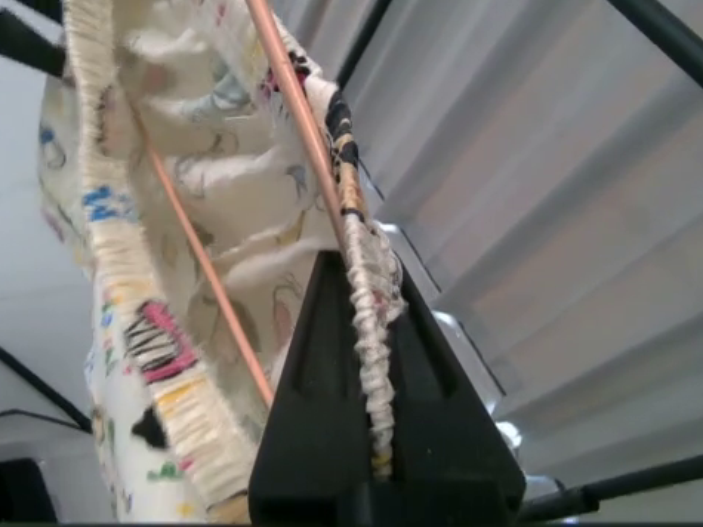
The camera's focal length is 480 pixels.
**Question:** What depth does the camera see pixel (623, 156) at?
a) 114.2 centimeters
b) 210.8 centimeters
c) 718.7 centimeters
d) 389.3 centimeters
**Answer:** a

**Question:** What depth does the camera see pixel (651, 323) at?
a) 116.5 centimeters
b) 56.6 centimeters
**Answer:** a

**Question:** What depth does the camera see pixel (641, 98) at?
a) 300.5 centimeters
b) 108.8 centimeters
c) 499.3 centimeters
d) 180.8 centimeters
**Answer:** b

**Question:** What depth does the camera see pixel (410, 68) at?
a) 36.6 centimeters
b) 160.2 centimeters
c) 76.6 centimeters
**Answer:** b

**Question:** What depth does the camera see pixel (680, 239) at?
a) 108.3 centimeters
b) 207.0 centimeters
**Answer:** a

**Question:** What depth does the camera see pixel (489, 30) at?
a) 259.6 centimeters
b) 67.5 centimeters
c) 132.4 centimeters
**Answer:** c

